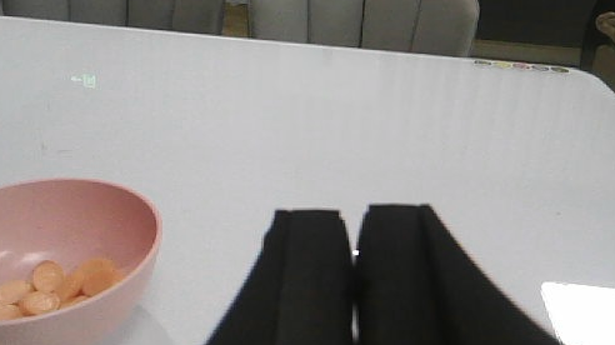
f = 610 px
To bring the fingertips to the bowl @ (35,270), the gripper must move 7 inches left, 6 inches down and 8 inches forward.
